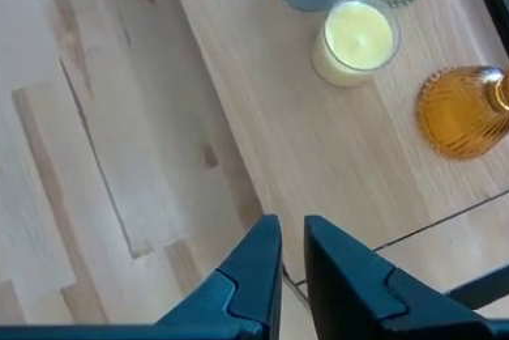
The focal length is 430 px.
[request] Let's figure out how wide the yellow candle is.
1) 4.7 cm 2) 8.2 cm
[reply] 1) 4.7 cm
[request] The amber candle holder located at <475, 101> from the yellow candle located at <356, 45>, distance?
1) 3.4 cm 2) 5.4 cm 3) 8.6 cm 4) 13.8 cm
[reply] 3) 8.6 cm
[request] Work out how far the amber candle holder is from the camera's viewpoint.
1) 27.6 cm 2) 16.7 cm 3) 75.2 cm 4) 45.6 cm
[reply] 1) 27.6 cm
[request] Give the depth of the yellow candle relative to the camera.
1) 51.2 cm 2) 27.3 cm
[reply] 2) 27.3 cm
